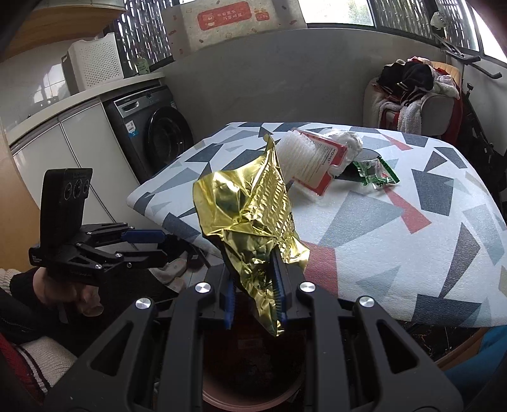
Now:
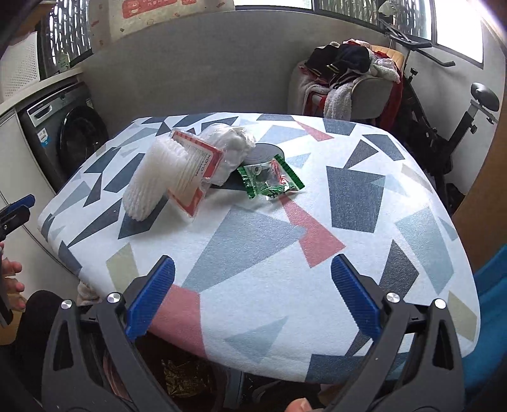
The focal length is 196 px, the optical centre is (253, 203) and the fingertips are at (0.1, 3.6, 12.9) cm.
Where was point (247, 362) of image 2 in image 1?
[373, 300]
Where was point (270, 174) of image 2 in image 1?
[375, 170]
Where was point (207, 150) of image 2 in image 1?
[331, 145]
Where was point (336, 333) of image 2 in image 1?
[432, 279]
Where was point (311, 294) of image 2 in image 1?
[414, 251]
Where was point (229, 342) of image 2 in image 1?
[360, 284]
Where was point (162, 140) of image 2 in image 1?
[295, 133]
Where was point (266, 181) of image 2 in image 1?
[375, 174]
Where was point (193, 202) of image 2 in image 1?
[321, 184]
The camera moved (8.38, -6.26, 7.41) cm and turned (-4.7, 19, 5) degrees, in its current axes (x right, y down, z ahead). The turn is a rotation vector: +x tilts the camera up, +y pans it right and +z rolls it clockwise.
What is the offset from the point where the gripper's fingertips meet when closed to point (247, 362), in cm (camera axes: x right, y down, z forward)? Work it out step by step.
Same point in image 1: (373, 300)
Lens distortion: too large to triangulate
Estimated depth ≈ 13.8 cm
Right of the camera ≈ -0.6 cm
Down from the camera ≈ 14.9 cm
Offset = (right, down, depth) - fingertips = (-0.6, 14.9, 13.8) - (0.1, 3.6, 12.9) = (-0.7, 11.3, 0.9) cm
Between the fingers? no
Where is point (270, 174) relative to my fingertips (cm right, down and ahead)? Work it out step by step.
Same point in image 1: (375, 170)
Lens distortion: too large to triangulate
Estimated depth ≈ 27.6 cm
Right of the camera = (x - centre x) · depth / focal length = (270 - 253) · 27.6 / 196 = 2.4 cm
Down from the camera = (y - centre y) · depth / focal length = (174 - 203) · 27.6 / 196 = -4.1 cm
Offset = (right, down, depth) - fingertips = (2.4, -4.1, 27.6) - (0.1, 3.6, 12.9) = (2.3, -7.7, 14.7) cm
Between the fingers? no
